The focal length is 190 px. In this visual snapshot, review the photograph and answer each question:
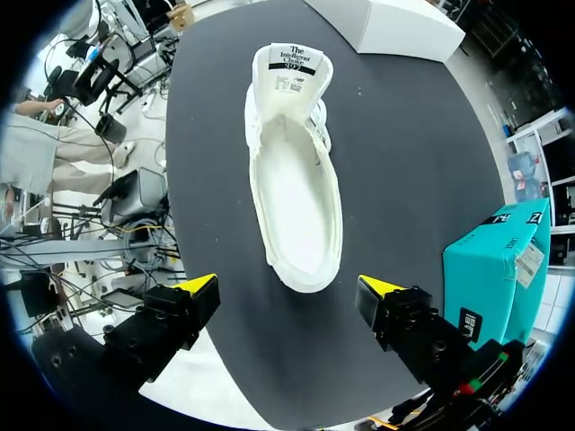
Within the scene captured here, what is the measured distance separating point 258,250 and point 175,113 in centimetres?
29.8

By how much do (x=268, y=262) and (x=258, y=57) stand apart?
0.233 meters

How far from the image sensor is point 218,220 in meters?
0.259

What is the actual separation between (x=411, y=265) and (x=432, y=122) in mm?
263

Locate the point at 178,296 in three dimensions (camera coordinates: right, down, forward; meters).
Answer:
(-0.050, 0.039, 0.070)

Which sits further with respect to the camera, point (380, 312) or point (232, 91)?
point (232, 91)

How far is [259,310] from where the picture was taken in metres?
0.246

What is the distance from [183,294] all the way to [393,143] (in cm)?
31.5

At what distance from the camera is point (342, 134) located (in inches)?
10.16

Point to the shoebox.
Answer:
(499, 268)

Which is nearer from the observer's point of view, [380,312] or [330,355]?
[380,312]

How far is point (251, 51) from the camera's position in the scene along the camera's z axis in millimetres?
283

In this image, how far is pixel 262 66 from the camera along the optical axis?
0.341ft

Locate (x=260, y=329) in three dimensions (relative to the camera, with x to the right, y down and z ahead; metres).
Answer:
(-0.042, 0.177, 0.244)

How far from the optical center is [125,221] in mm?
770

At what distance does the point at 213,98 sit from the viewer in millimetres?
277

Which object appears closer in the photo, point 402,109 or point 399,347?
point 399,347

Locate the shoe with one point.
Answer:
(293,171)

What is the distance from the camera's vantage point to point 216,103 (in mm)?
275
